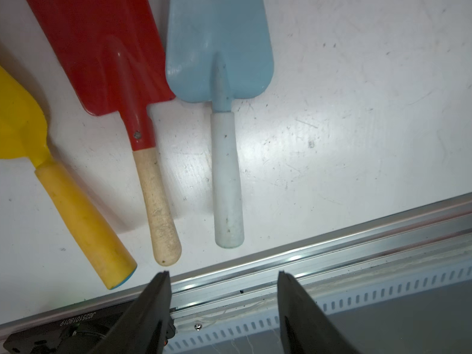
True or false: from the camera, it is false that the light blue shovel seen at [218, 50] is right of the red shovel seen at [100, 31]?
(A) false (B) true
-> A
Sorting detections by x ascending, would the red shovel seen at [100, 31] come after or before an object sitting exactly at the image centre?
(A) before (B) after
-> A
